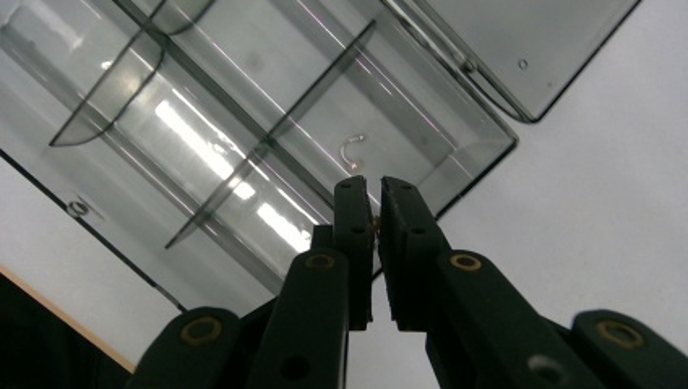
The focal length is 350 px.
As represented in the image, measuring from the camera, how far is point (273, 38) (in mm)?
147

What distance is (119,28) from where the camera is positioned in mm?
149

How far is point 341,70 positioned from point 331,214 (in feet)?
0.207

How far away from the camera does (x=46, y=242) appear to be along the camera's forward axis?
0.556 feet

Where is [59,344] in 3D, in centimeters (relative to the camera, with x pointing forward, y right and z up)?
(24.7, -20.1, -10.6)

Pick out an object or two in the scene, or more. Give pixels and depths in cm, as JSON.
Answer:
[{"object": "small hook", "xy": [343, 151], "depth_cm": 15.5}]

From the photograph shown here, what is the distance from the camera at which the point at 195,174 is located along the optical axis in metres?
0.159

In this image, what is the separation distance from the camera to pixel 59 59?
0.499ft

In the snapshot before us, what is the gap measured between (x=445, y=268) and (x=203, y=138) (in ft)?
0.415

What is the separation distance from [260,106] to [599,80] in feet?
0.475

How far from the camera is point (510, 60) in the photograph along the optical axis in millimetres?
148

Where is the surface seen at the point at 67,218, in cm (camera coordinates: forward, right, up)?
(16.7, -13.2, -1.1)

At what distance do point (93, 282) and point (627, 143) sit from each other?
25.6 centimetres

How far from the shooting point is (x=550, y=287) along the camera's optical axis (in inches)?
6.51

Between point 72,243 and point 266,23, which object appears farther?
point 72,243

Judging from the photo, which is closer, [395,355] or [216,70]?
[216,70]

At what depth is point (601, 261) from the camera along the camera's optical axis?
0.533ft
